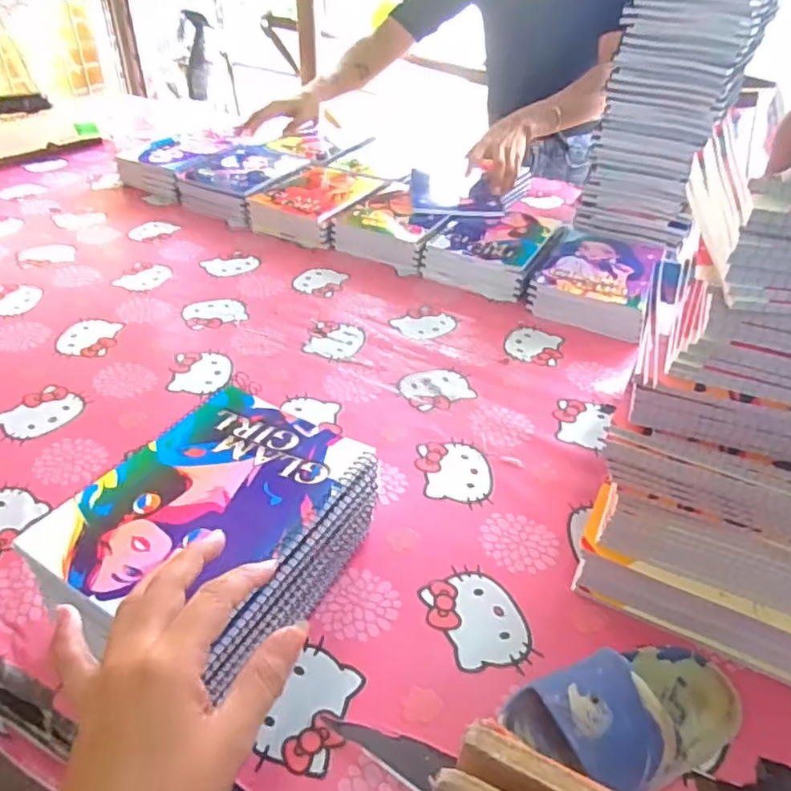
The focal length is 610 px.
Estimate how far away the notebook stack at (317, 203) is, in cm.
104.7
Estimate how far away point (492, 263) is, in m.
0.918
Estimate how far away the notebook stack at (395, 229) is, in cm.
100.5
